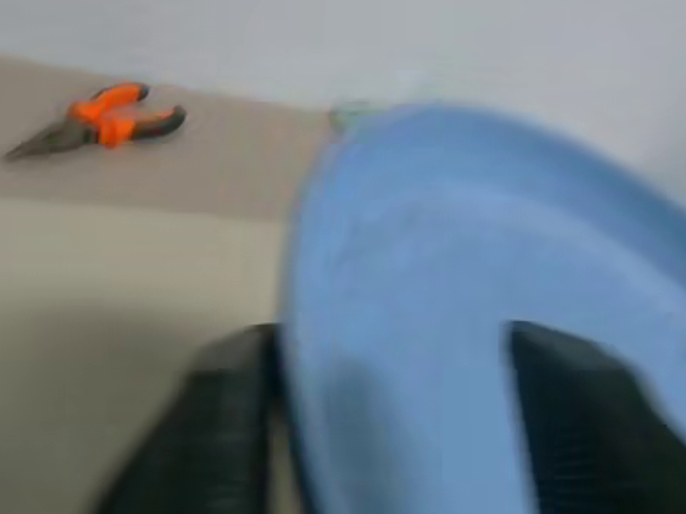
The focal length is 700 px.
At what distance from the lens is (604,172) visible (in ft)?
0.712

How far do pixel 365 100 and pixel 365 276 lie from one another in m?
0.585

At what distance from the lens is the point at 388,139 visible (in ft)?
0.526

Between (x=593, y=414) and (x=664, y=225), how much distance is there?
0.165m

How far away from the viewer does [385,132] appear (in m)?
0.159

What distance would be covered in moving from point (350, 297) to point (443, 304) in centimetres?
3.0

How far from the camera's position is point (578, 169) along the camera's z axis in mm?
213

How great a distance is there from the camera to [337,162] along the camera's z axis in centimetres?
14.2

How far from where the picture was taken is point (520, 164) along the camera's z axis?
0.202 m

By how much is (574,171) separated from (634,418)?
5.85 inches

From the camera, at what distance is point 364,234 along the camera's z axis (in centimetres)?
15.2

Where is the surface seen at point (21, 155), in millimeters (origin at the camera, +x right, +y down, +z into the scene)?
(-196, -62, 420)

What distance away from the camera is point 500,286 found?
180 millimetres

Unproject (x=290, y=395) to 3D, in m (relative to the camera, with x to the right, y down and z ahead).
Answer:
(-0.007, 0.018, 0.091)

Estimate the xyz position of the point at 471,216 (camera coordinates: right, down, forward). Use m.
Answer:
(0.034, -0.011, 0.186)

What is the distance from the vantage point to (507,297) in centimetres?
17.9
